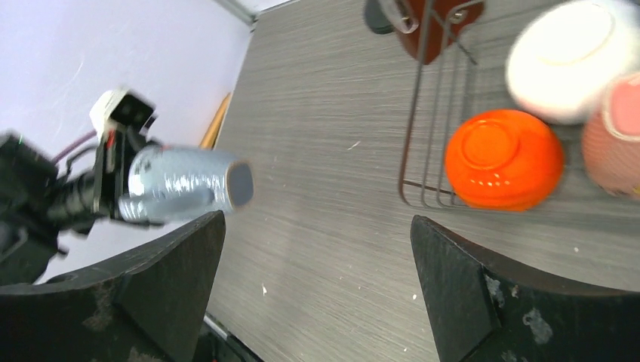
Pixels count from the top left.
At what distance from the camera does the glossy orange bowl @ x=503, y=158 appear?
About 29.3 cm.
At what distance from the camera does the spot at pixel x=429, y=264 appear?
About 12.3 cm.
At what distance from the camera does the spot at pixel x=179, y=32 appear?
About 78.4 cm.
